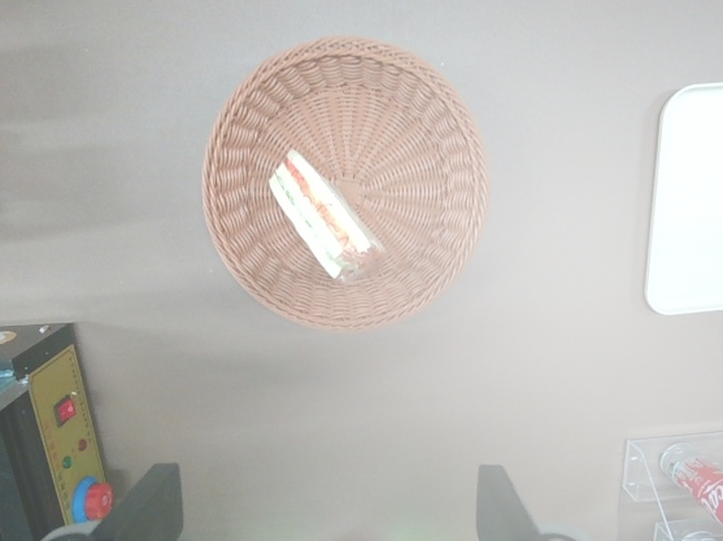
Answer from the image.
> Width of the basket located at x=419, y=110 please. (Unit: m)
0.293 meters
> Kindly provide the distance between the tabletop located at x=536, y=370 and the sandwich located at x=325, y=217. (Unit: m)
0.350 meters
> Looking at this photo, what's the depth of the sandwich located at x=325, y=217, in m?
0.483 meters
